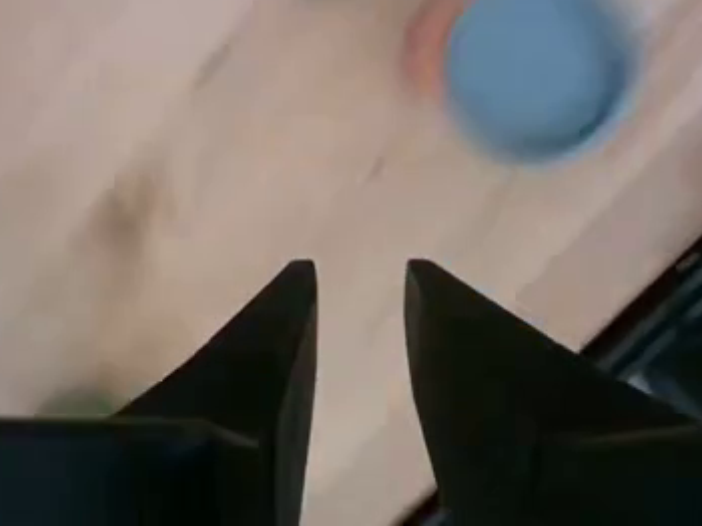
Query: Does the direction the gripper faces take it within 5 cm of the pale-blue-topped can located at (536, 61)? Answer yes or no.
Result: no
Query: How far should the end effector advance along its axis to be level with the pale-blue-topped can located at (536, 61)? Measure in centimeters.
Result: Roughly 12 cm.
